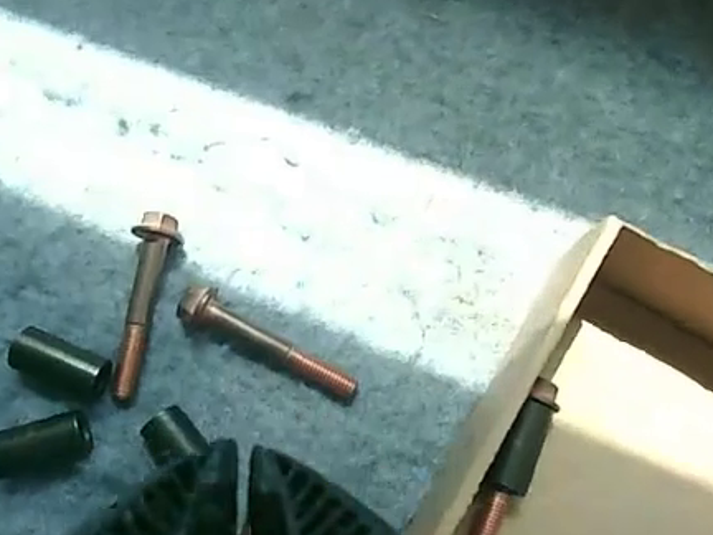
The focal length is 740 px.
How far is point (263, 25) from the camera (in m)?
0.328
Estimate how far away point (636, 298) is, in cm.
29.7
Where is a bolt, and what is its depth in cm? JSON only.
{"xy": [200, 311], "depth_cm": 28.1}
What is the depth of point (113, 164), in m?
0.309
